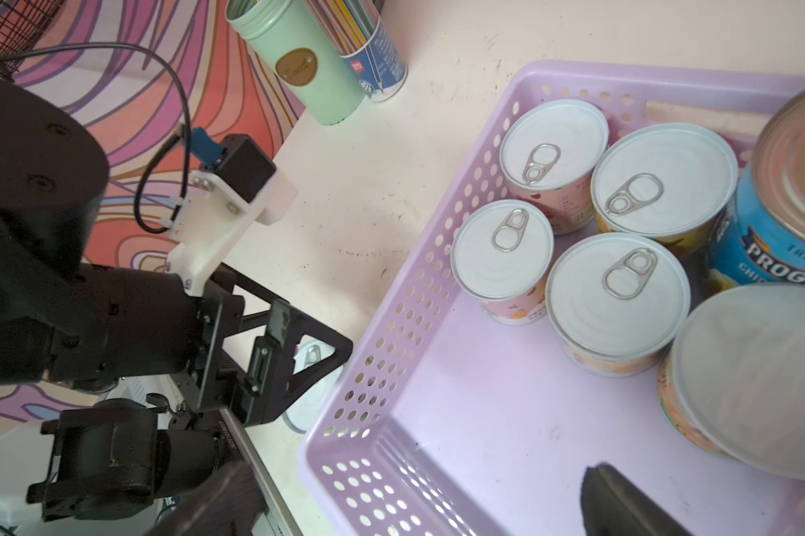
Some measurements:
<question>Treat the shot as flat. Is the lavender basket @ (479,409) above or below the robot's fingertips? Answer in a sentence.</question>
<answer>In the shot, the lavender basket @ (479,409) is above the robot's fingertips.</answer>
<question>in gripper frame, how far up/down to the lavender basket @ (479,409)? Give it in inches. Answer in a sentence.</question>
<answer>The gripper's vertical error to the lavender basket @ (479,409), expressed in its own frame, is 4.7 inches down.</answer>
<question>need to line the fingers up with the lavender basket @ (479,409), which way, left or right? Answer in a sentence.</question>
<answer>To reach the lavender basket @ (479,409), the hand has to go right.</answer>
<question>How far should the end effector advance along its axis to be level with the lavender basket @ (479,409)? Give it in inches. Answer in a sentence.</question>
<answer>Projected onto the approach axis, the distance from the fingertips to the lavender basket @ (479,409) comes to 5.8 inches.</answer>
